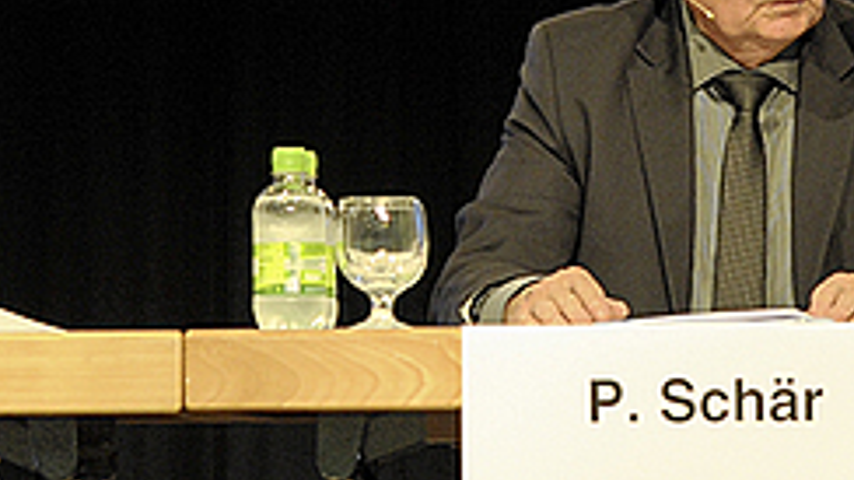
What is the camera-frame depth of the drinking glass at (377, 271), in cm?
437.1
